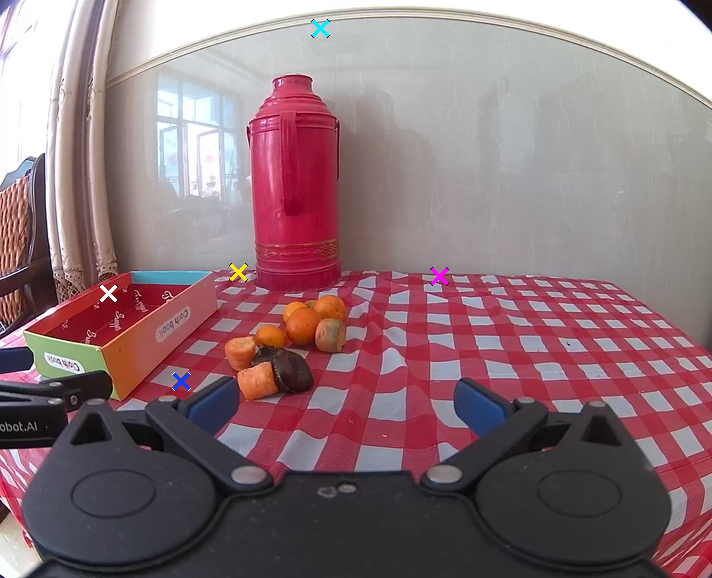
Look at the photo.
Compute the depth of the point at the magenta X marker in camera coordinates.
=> approx. 60.0cm
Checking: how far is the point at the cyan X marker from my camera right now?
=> approx. 50.9cm
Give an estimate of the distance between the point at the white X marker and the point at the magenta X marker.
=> approx. 56.9cm
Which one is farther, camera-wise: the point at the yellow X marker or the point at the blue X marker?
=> the point at the yellow X marker
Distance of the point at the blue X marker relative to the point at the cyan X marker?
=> approx. 68.5cm
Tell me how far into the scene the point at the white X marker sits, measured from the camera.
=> approx. 40.8cm
